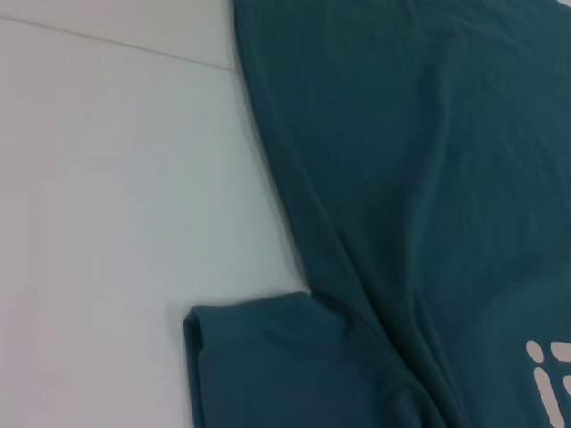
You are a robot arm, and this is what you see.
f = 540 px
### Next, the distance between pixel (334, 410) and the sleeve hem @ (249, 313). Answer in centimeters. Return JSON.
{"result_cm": 5.9}

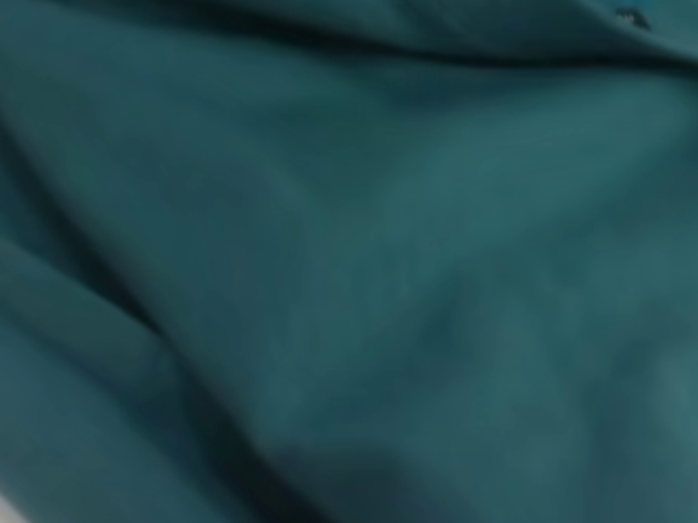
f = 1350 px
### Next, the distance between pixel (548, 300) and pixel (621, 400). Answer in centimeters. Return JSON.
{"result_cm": 2.7}

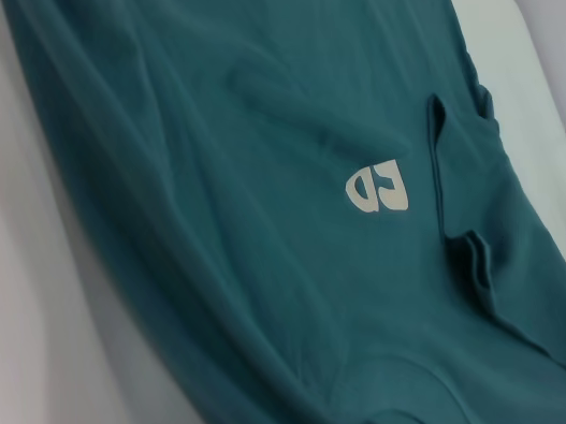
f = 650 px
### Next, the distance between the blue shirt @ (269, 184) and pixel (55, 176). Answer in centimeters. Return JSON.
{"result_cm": 10.2}

